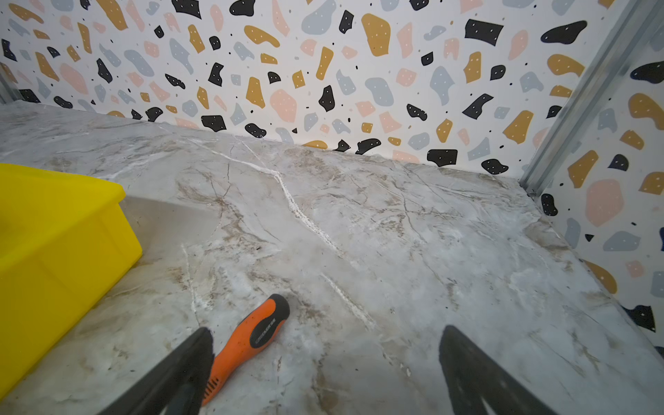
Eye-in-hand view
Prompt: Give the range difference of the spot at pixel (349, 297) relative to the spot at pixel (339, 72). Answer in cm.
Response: -20.2

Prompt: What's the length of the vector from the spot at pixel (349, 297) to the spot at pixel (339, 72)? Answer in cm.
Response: 36.8

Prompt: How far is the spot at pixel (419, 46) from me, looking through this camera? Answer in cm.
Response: 38.0

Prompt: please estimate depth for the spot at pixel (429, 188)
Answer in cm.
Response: 37.7

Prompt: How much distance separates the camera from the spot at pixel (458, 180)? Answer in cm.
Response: 40.5

